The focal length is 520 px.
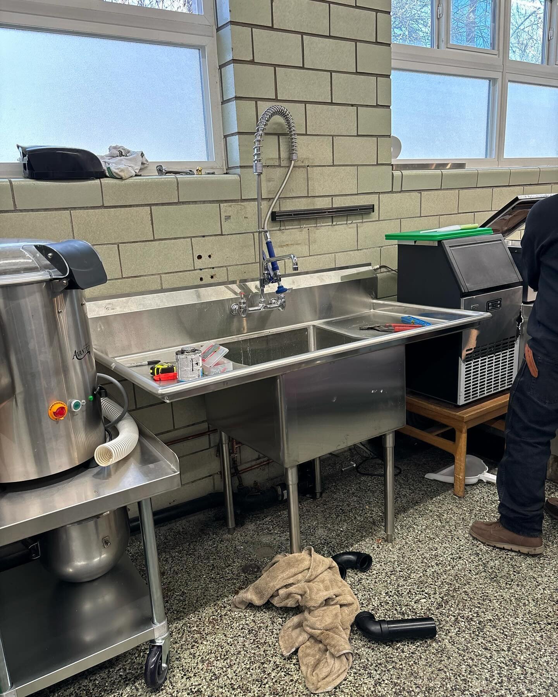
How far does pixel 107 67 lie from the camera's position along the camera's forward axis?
2.05 m

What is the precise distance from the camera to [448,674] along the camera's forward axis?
1.48 m

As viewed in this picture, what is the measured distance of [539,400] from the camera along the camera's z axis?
186cm

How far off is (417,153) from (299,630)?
8.65 feet

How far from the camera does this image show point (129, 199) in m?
1.98

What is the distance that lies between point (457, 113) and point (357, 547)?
268 cm

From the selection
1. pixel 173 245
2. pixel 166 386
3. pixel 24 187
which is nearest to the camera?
pixel 166 386

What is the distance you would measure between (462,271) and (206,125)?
4.23 feet

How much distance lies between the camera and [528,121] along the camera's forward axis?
3.69m

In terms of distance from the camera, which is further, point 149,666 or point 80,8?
point 80,8

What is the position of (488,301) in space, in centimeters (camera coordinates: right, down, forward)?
(92, -21, 230)

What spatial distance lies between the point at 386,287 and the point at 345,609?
1.72 m

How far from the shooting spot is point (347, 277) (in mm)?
2582

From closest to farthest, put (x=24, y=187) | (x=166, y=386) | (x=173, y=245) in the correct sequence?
1. (x=166, y=386)
2. (x=24, y=187)
3. (x=173, y=245)

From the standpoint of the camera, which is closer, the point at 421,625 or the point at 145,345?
the point at 421,625

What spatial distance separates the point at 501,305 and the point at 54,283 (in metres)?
1.90

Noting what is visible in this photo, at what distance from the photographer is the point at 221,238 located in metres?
2.23

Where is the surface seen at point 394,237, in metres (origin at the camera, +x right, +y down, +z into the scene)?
(0.54, -0.52, 2.46)

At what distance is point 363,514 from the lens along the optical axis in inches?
91.0

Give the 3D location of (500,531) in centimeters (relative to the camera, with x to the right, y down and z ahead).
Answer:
(86, 71, 203)

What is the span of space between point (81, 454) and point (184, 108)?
5.25 ft

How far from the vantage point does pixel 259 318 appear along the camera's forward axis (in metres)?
2.25

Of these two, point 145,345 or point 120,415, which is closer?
point 120,415
